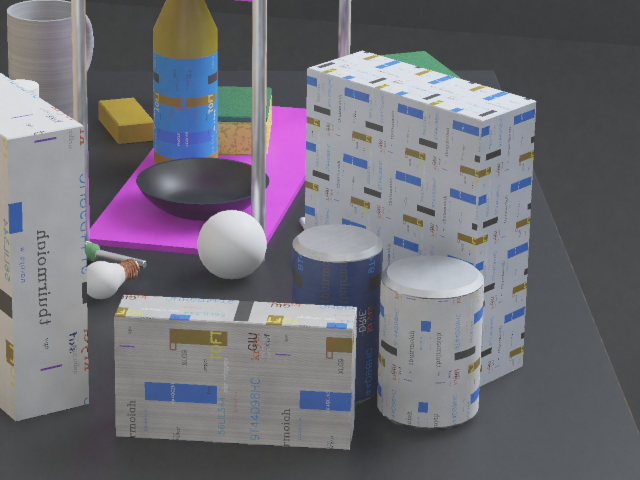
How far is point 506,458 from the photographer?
5.817 feet

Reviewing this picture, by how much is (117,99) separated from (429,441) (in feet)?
2.43

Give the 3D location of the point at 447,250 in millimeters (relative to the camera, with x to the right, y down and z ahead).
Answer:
(94, 8, 1850)

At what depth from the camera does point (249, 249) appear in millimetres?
2038

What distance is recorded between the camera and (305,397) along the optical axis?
1.77m

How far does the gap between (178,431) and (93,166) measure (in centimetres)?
57.2

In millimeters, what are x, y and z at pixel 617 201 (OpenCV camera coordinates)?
(495, -64, 4181)

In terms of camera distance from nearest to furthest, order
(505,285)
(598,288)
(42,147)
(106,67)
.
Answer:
(42,147) < (505,285) < (598,288) < (106,67)

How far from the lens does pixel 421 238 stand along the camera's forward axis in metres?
1.86

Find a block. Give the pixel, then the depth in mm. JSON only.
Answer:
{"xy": [126, 121], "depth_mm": 2367}

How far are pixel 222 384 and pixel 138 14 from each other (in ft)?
11.22

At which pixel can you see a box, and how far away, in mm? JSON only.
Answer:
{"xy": [428, 177], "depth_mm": 1844}

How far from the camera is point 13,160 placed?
174.1 cm

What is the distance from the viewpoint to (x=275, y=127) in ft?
7.88

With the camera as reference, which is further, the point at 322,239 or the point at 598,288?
the point at 598,288

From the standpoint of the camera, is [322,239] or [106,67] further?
[106,67]

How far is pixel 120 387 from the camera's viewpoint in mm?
1779

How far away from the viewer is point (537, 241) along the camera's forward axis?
2157 mm

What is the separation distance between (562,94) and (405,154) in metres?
2.88
